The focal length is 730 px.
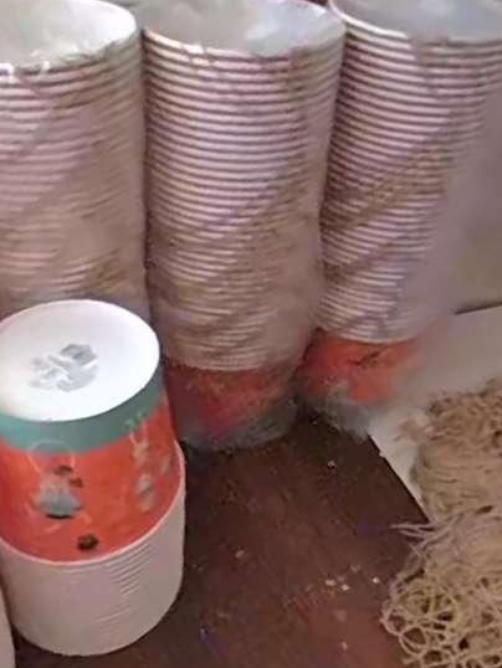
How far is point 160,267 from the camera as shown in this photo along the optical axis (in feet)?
2.10

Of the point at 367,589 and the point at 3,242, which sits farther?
the point at 367,589

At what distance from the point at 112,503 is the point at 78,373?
96mm

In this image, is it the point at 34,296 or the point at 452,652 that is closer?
the point at 34,296

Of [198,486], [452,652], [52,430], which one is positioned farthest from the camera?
[198,486]

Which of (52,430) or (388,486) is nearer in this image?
(52,430)

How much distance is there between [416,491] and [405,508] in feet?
0.08

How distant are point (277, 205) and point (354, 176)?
98 mm

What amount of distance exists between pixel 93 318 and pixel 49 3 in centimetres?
25.5

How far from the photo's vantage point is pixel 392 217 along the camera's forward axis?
0.67m

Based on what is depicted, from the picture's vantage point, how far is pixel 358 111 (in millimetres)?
620

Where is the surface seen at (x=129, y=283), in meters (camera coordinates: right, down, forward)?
(-0.103, -0.043, 0.610)

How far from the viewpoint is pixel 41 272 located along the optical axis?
0.55 m

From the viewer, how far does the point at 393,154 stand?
63.0cm

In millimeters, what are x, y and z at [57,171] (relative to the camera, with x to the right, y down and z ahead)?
(-137, -115, 509)

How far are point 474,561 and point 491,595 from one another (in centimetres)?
3.3

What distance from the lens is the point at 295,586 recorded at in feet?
2.31

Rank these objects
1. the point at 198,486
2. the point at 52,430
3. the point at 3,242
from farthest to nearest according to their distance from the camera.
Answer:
the point at 198,486 → the point at 3,242 → the point at 52,430

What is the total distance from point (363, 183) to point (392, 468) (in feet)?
1.08

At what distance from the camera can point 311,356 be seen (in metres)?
0.79

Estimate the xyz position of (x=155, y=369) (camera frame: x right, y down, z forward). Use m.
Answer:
(-0.067, 0.025, 0.511)

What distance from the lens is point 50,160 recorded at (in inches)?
19.78

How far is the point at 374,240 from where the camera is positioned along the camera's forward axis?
689mm
